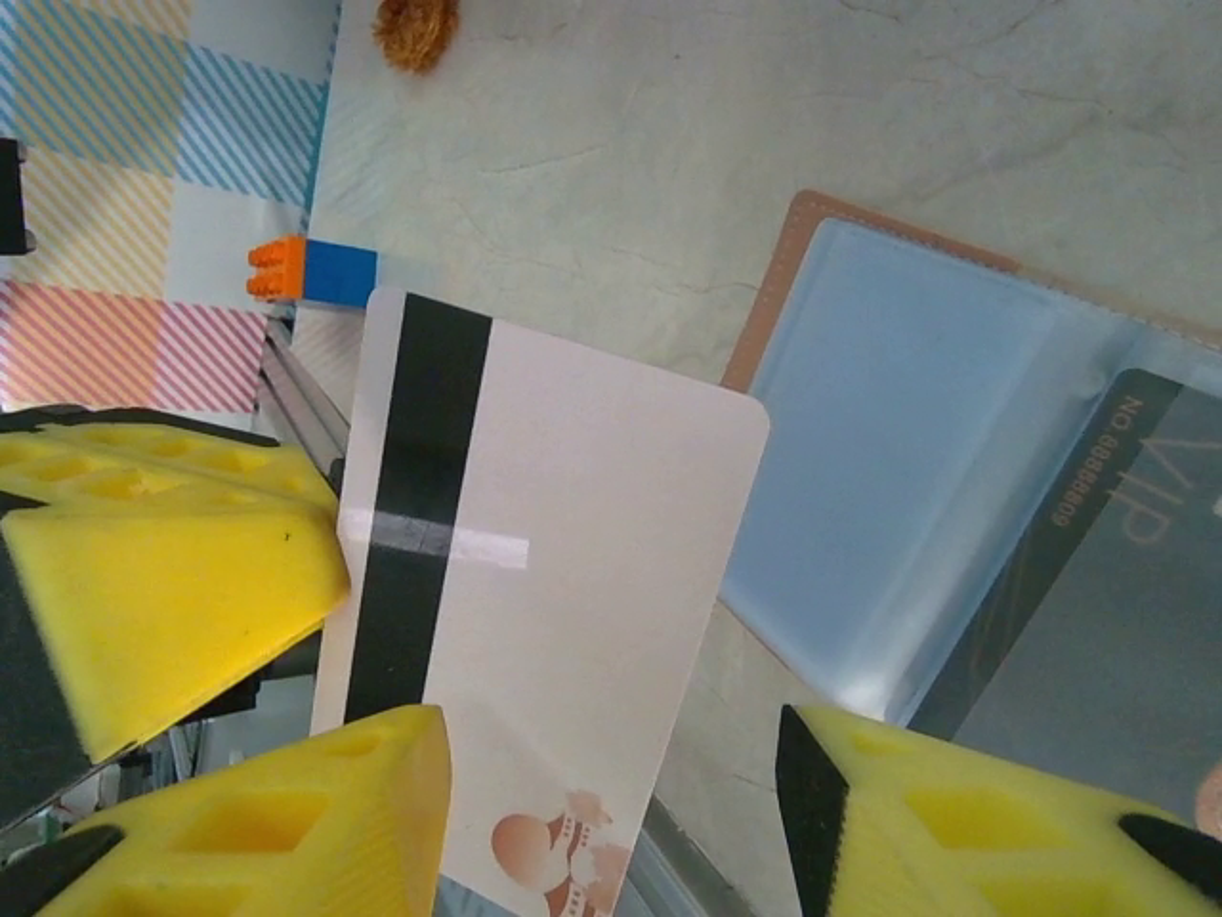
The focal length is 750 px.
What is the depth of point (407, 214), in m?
0.382
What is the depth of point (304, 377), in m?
0.511
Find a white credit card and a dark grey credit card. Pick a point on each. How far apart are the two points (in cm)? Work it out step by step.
White credit card: at (545, 488), depth ≈ 9.4 cm
Dark grey credit card: at (1083, 669), depth ≈ 12.9 cm
Difference across the image ≈ 9.7 cm
Depth difference = 12.9 - 9.4 = 3.5 cm
Straight-line distance = √(difference across the image² + depth difference²) = √(9.7² + 3.5²) = 10.3 cm
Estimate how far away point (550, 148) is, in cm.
28.0
